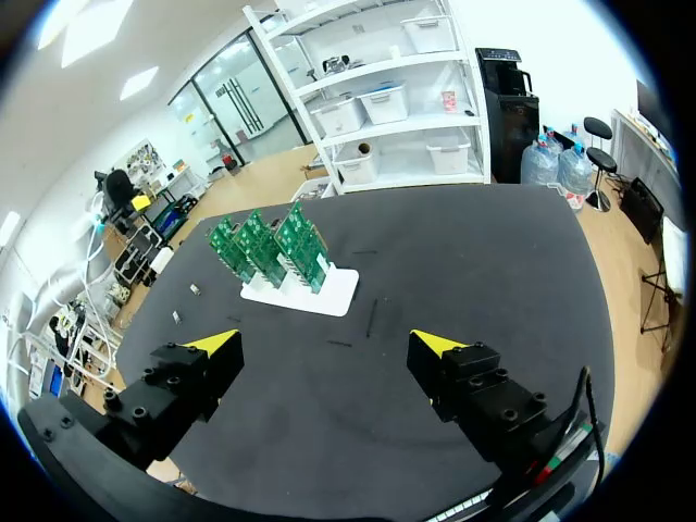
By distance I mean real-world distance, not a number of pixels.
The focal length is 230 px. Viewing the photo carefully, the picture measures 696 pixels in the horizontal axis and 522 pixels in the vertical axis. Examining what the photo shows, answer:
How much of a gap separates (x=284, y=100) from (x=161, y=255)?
8.856ft

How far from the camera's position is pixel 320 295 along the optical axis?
352mm

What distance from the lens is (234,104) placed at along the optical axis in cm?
296.0

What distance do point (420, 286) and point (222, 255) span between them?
305 millimetres

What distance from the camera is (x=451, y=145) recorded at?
1260 millimetres

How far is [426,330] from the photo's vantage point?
0.25 metres

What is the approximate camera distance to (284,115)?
10.109ft

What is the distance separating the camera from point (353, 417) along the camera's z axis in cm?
21.2

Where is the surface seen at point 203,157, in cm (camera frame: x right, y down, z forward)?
(-260.8, -194.3, 380.9)

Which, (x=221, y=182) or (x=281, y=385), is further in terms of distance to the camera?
(x=221, y=182)

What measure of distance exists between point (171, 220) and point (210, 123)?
1.87 m

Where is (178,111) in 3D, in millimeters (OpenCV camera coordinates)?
(-2915, -2684, 2973)

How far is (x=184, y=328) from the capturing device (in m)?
0.43

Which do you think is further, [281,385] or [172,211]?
[172,211]

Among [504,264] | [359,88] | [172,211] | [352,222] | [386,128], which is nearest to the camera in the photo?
[504,264]

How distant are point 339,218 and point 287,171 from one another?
8.531 feet

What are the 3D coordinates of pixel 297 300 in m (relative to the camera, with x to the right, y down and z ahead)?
(-0.058, 0.076, 0.362)

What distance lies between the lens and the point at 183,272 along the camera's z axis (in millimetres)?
601

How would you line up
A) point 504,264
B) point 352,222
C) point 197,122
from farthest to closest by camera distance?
1. point 197,122
2. point 352,222
3. point 504,264

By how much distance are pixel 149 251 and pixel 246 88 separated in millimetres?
2784

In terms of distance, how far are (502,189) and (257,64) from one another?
366.1cm

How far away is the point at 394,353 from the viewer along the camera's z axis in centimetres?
25.1

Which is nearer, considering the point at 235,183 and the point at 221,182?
the point at 235,183
